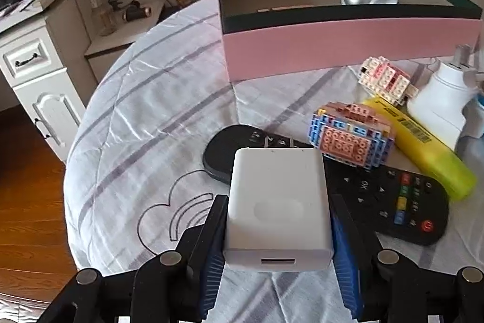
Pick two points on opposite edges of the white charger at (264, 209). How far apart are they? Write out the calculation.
Real size ≈ 3.6 cm
Edges: (228, 209), (328, 209)
Size in the image = 328 - 228 = 100 px
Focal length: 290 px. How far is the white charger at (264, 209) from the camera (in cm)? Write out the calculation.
Depth = focal length * real size / size in the image = 290 * 3.6 / 100 = 10.4 cm
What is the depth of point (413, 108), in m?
0.191
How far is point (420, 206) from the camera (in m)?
0.141
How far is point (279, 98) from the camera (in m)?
0.223
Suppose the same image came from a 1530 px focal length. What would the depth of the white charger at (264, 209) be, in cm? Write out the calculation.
Depth = focal length * real size / size in the image = 1530 * 3.6 / 100 = 55.1 cm
